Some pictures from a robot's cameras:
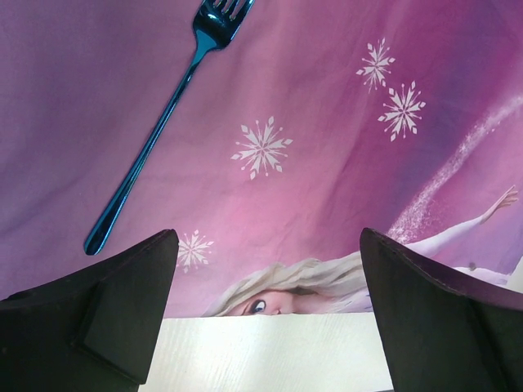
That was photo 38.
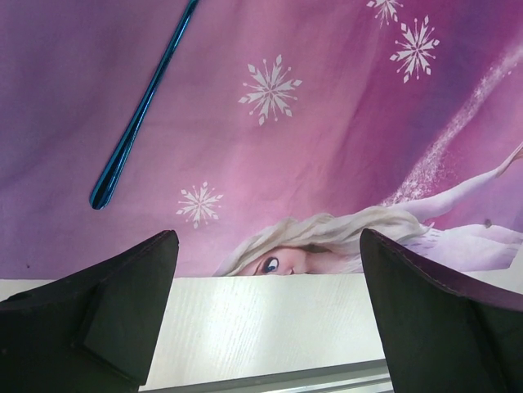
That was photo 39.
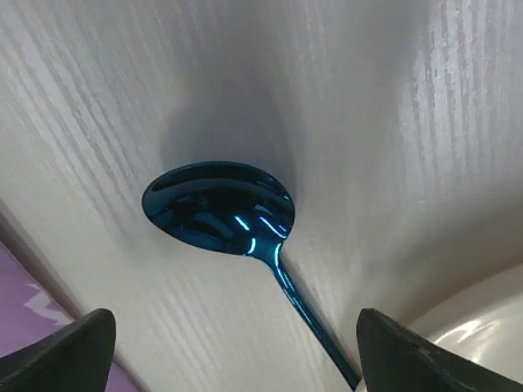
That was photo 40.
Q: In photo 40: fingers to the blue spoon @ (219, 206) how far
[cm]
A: Measured at the fingertips, my distance to the blue spoon @ (219, 206) is 3.8 centimetres.
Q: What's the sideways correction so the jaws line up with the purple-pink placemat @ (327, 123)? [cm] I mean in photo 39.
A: The left/right gap between the gripper fingers and the purple-pink placemat @ (327, 123) measures 4.3 centimetres to the right.
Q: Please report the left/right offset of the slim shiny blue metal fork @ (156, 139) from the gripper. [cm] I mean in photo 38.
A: The lateral offset of the slim shiny blue metal fork @ (156, 139) from the gripper fingertips is 7.0 centimetres to the left.
